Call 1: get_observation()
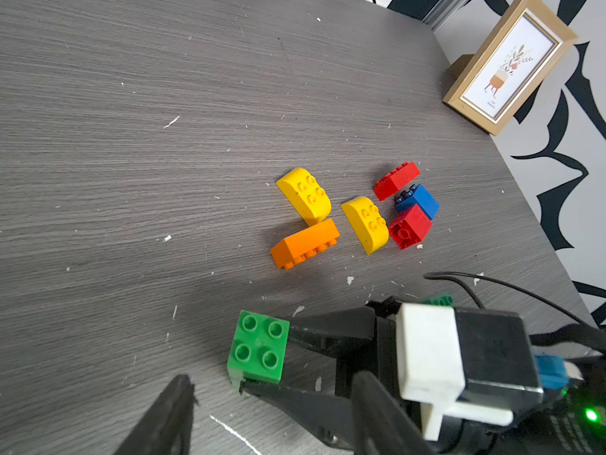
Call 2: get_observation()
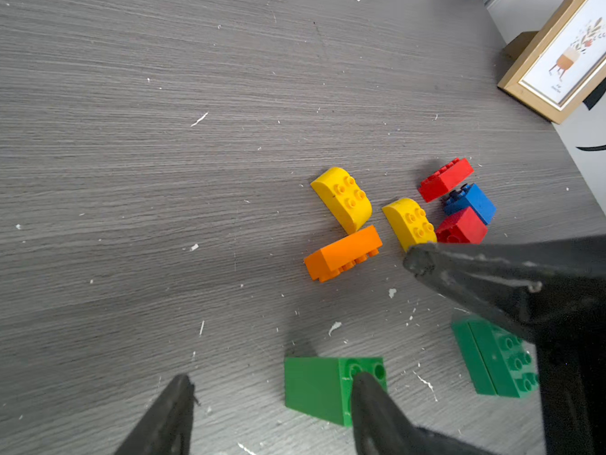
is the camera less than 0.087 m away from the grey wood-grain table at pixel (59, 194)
no
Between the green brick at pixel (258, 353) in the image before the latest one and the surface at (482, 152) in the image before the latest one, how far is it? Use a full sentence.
The segment joining the surface at (482, 152) in the image before the latest one and the green brick at pixel (258, 353) in the image before the latest one has a length of 0.627 m.
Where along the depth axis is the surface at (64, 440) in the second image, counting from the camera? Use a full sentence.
Seen from the camera, the surface at (64, 440) in the second image lies at a depth of 0.159 m.
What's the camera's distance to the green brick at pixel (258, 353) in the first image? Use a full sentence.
From where the picture was taken, the green brick at pixel (258, 353) in the first image is about 0.174 m away.
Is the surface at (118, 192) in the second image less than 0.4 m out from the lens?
yes
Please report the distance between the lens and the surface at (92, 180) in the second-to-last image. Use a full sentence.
The scene depth at the surface at (92, 180) in the second-to-last image is 0.227 m.
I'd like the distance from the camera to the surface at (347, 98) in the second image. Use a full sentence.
The camera sees the surface at (347, 98) in the second image at a depth of 0.378 m.
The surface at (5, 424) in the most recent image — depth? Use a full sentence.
From the lens, the surface at (5, 424) in the most recent image is about 0.149 m away.
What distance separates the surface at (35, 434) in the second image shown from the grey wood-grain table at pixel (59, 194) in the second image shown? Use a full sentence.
In the real scene, the surface at (35, 434) in the second image shown and the grey wood-grain table at pixel (59, 194) in the second image shown are separated by 0.139 m, point to point.
